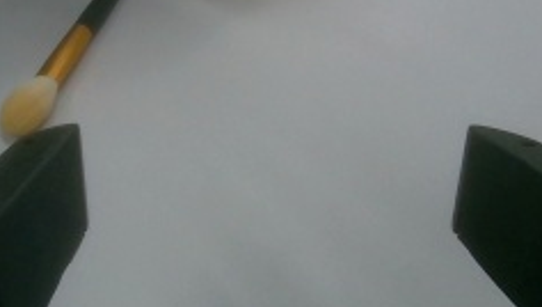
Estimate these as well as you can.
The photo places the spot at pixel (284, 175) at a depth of 220 mm.
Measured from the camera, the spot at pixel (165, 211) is 208 mm away.
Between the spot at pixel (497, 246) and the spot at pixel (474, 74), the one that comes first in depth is the spot at pixel (497, 246).
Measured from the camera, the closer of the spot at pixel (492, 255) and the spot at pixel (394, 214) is the spot at pixel (492, 255).
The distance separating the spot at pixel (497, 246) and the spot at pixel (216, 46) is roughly 210 mm.
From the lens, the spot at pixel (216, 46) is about 278 mm away.
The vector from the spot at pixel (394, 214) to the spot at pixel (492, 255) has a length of 109 mm.
